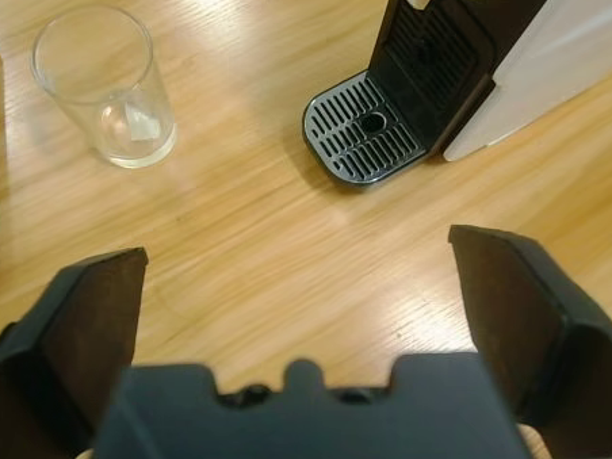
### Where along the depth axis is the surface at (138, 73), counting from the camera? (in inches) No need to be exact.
13 inches

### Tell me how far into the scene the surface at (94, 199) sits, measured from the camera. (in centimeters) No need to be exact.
31 centimeters

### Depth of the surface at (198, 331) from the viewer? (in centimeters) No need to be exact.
28 centimeters

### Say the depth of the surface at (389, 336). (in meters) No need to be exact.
0.29 meters

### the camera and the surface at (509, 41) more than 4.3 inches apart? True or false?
true

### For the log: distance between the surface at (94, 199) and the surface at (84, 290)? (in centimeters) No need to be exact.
25 centimeters

